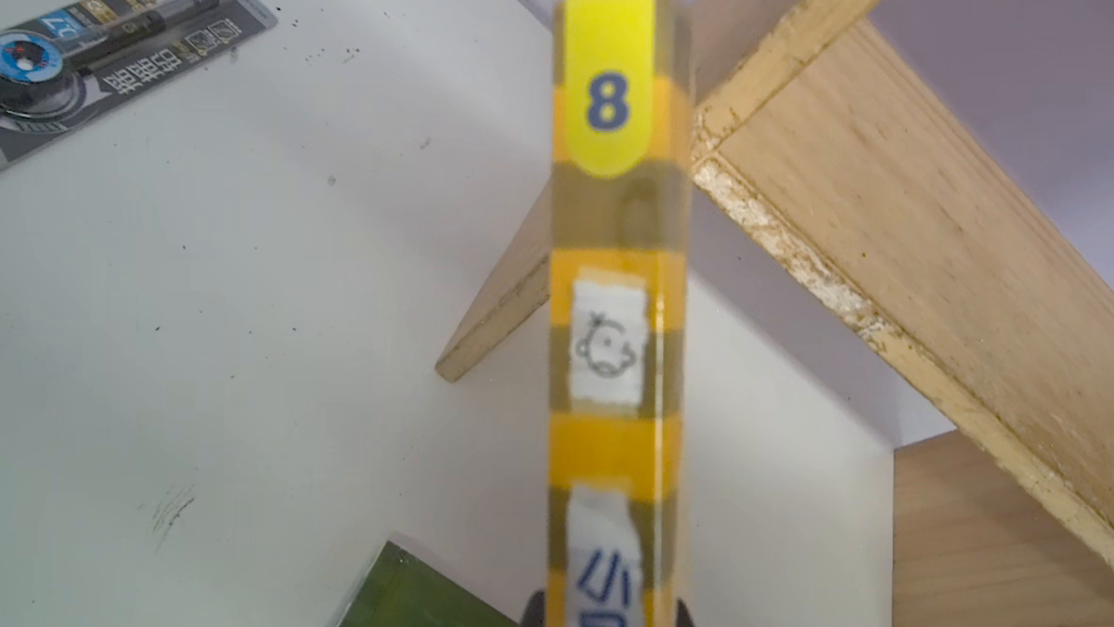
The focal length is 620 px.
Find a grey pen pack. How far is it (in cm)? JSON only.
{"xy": [7, 93], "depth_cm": 28.3}
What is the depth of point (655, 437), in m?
0.06
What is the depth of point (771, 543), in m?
0.45
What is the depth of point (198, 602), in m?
0.25
